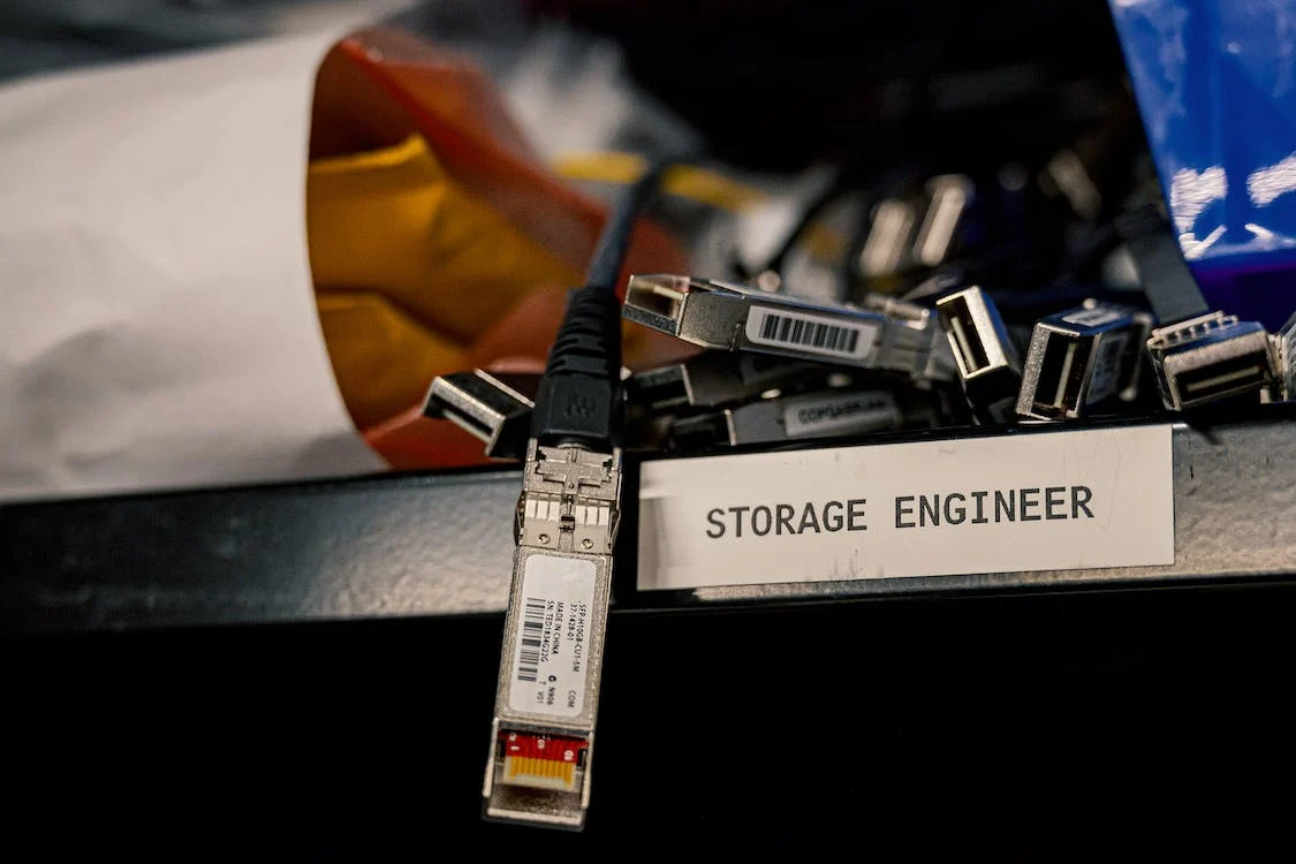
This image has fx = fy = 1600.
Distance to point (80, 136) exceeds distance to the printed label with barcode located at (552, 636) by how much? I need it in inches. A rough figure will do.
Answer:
4
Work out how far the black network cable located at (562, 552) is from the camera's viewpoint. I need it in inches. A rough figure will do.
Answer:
9
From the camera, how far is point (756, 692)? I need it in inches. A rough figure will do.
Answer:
12
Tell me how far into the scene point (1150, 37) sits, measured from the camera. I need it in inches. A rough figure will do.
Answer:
11
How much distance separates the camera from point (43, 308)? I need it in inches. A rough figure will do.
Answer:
12
